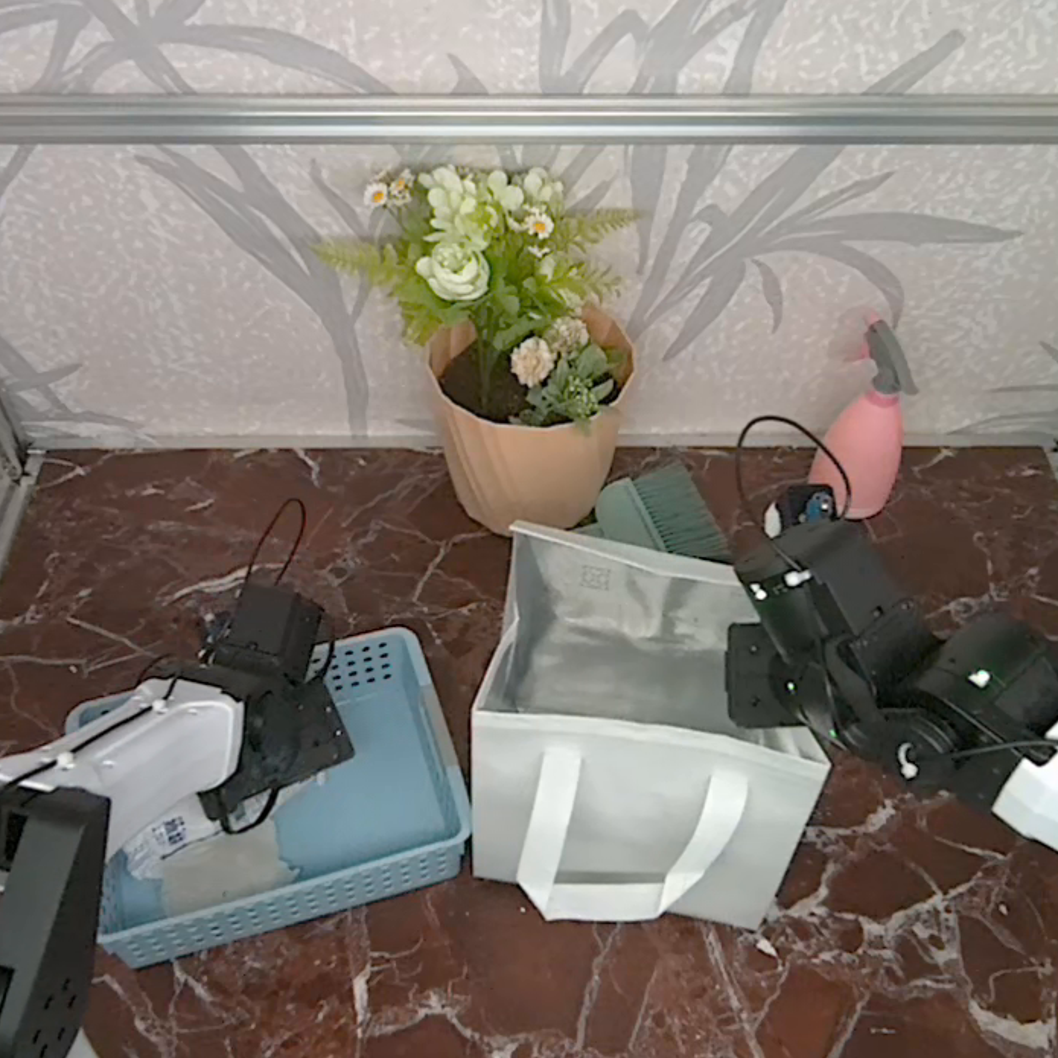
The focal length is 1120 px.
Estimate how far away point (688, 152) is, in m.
1.021
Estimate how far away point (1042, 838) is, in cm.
50.7
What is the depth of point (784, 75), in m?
0.965
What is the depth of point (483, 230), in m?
0.932
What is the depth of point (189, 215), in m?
1.056
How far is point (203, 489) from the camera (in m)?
1.199
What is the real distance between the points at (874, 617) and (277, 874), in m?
0.548
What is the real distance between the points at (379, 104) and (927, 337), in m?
0.617
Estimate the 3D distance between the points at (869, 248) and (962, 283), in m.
0.111
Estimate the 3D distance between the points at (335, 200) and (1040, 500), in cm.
79.4
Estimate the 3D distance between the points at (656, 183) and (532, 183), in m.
0.132
